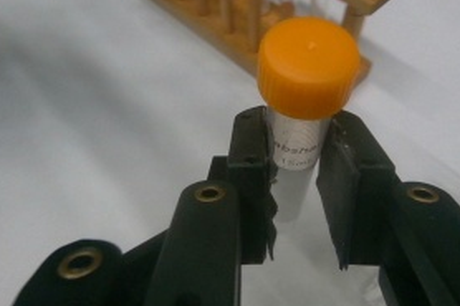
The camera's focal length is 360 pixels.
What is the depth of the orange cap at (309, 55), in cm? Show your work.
Real span ≈ 2.1 cm
Edge pixels: (302, 117), (314, 18)
Span in the image = sqrt((314 - 302)^2 + (117 - 18)^2) = 100 px
Depth = focal length * real span / span in the image = 360 * 2.1 / 100 = 7.6 cm
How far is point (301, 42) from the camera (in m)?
0.07
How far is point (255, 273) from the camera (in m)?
0.20
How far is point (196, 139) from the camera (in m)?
0.25
